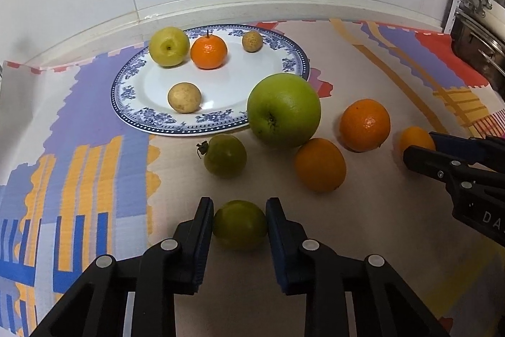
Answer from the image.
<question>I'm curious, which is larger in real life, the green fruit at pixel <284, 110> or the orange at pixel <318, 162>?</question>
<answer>the green fruit</answer>
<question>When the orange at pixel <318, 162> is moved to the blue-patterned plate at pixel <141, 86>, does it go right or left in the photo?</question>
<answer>left</answer>
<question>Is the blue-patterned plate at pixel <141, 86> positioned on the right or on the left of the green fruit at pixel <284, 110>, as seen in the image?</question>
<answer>left</answer>
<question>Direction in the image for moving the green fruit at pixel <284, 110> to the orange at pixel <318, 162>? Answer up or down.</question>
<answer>down</answer>
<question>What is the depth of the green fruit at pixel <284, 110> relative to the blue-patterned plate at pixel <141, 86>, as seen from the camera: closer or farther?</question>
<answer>closer</answer>
